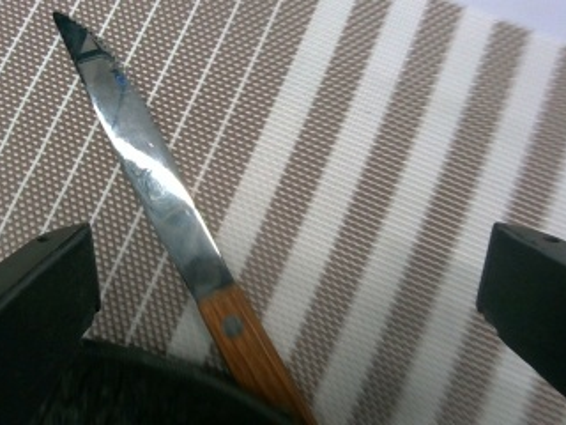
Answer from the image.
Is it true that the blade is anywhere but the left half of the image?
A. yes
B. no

B.

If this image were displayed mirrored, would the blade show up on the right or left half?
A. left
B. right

B.

